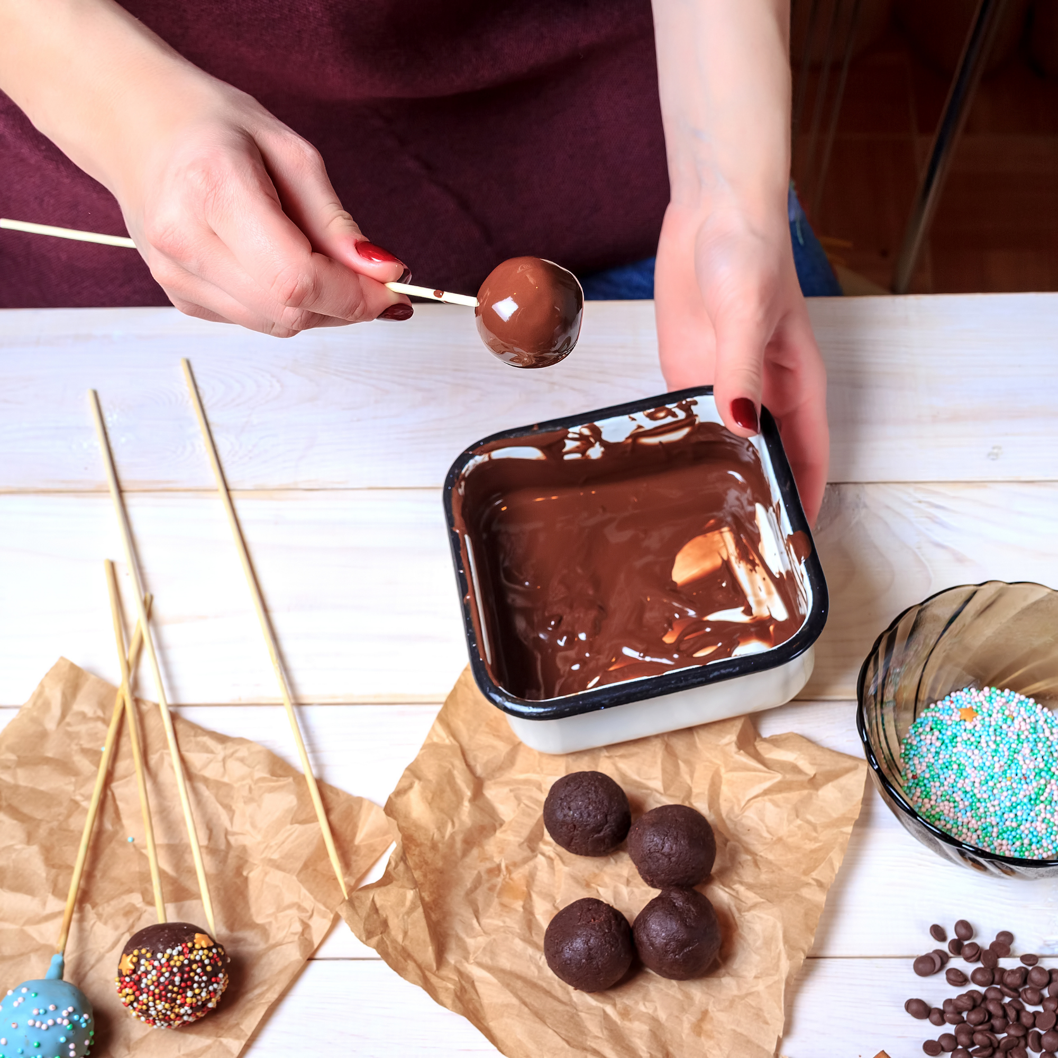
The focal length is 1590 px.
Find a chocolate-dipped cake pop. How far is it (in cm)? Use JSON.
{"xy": [529, 312], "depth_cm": 52.7}
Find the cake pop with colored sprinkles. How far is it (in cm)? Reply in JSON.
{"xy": [171, 974], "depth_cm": 53.2}
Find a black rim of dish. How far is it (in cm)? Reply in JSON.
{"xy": [666, 678], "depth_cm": 53.7}
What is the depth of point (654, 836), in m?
0.554
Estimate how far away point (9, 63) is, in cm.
57.3
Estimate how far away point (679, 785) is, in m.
0.584
